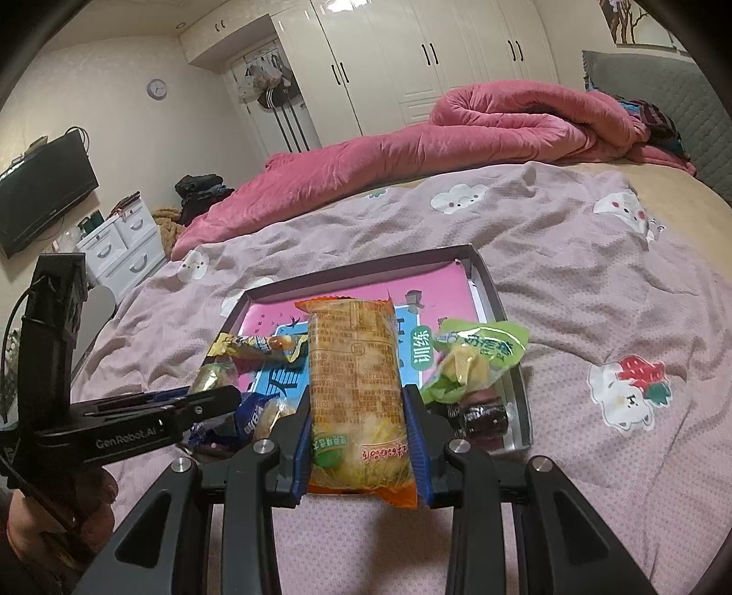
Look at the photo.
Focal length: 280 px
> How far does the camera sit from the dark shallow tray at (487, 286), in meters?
0.243 m
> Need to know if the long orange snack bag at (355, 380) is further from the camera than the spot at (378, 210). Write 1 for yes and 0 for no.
0
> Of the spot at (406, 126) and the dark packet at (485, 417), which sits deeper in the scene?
the spot at (406, 126)
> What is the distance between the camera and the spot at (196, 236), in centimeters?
65.7 cm
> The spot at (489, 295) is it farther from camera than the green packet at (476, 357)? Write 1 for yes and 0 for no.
1
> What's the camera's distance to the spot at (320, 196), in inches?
25.2 in
